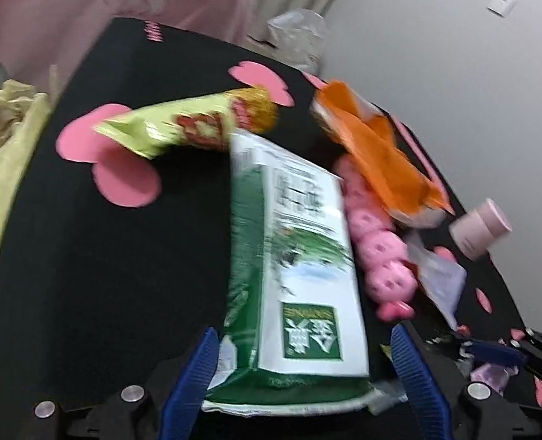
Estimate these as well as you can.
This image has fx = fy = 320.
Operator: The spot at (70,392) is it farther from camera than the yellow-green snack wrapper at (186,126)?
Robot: Nope
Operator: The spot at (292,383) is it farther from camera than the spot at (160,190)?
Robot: Nope
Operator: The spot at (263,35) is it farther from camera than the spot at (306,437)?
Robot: Yep
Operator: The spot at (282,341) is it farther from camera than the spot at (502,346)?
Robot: Nope
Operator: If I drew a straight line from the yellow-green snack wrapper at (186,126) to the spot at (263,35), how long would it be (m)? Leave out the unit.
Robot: 2.164
